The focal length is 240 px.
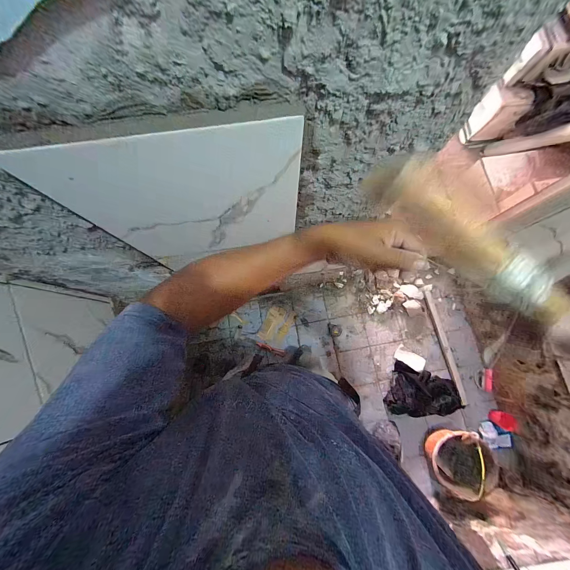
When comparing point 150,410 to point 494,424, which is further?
point 494,424

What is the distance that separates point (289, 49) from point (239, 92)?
70mm

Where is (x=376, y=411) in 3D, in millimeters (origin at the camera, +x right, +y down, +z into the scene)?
(512, 709, 1362)

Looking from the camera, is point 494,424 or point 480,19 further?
point 494,424

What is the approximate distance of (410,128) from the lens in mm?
389

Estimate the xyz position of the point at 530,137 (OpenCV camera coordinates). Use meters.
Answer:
(1.502, -0.900, 1.486)

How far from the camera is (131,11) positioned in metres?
0.216

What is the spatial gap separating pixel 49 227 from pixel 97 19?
45.7 centimetres

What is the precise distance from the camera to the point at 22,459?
0.554 ft

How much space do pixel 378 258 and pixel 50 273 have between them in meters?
0.926

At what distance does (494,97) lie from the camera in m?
1.439

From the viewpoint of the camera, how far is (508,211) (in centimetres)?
109.2

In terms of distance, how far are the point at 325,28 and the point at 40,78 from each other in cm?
29.7

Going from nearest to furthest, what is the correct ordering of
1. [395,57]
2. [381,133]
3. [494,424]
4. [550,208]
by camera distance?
1. [395,57]
2. [381,133]
3. [550,208]
4. [494,424]

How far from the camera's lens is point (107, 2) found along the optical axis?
8.12 inches

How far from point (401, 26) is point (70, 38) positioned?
0.323m

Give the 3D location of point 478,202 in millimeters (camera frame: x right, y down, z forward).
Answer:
(1173, -501, 1469)

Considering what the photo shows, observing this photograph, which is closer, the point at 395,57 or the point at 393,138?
the point at 395,57

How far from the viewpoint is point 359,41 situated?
0.261 metres

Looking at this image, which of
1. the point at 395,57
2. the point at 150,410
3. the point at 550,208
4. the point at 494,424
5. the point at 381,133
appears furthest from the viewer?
the point at 494,424

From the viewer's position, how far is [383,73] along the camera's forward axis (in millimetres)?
294

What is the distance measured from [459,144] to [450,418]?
73.12 inches

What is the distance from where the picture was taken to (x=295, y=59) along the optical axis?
0.876 ft
